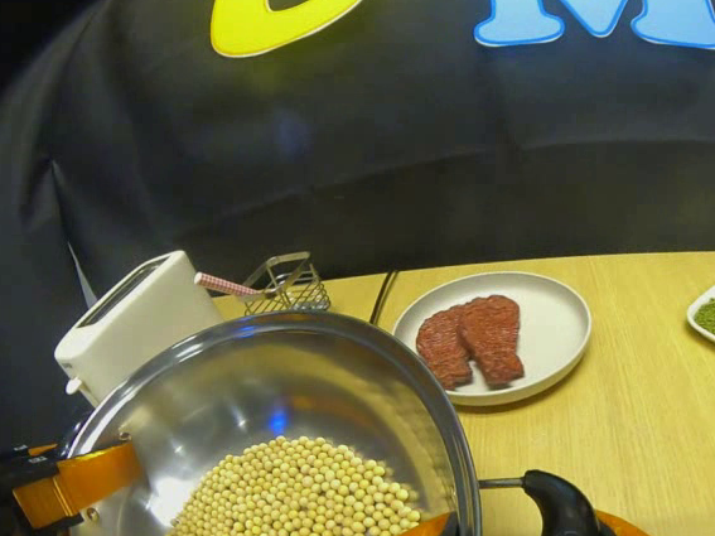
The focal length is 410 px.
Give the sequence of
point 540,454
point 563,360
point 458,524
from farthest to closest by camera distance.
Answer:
1. point 563,360
2. point 540,454
3. point 458,524

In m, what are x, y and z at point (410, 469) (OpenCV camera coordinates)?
(0.020, 0.113, 0.179)

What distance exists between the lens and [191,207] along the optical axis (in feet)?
2.445

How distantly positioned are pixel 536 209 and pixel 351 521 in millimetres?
510

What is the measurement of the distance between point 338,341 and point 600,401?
0.768 feet

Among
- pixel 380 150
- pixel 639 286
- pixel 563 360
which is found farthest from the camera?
pixel 380 150

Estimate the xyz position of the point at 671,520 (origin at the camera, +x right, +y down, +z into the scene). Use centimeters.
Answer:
(19.1, 18.6, 15.3)

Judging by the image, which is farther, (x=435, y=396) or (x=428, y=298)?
(x=428, y=298)

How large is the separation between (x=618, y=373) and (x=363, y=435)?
9.76 inches

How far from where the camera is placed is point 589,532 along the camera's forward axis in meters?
0.078

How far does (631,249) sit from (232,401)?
1.828ft

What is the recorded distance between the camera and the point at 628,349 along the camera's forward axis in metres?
0.317

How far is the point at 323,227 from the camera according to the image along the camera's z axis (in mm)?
688

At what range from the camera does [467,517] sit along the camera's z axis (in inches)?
4.08

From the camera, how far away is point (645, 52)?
37.2 centimetres

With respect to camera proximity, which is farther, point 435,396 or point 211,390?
point 211,390

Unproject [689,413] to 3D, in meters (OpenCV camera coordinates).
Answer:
(0.261, 0.128, 0.223)

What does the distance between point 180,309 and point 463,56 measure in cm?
50.4

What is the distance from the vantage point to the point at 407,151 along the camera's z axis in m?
0.571

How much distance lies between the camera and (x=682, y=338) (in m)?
0.300

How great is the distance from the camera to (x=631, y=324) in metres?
0.347

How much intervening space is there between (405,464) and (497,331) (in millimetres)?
235

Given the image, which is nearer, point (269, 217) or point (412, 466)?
point (412, 466)
